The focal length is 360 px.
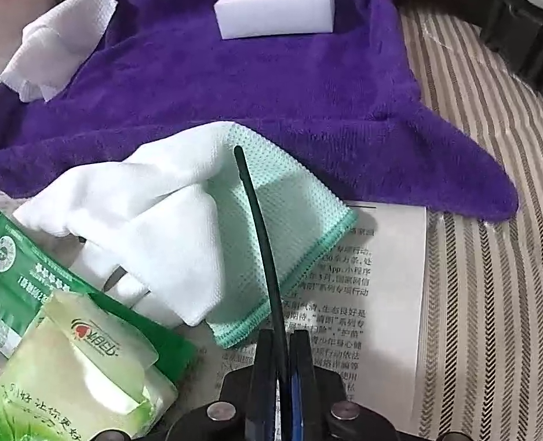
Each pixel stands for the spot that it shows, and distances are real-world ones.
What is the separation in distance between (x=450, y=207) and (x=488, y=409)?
83mm

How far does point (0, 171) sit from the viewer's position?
0.180 meters

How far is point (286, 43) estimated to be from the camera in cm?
22.3

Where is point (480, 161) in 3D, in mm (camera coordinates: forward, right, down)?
(124, 83, -25)

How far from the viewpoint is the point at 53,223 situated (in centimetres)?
13.6

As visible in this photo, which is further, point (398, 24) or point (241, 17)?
point (241, 17)

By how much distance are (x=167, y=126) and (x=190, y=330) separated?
85 mm

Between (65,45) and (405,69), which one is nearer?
(405,69)

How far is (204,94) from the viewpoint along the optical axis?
0.206 m

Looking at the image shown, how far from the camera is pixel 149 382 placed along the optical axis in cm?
9.7

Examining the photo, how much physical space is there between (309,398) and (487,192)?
11.0 cm

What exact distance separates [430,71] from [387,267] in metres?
0.145

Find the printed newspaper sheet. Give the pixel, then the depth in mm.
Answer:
(392, 273), 128 mm

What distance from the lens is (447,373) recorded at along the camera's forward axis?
107 mm

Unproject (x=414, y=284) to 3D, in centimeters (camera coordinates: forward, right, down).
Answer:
(12.4, 5.4, 2.4)

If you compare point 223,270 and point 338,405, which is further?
point 223,270

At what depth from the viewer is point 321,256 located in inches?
4.88

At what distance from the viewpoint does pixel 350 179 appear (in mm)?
139
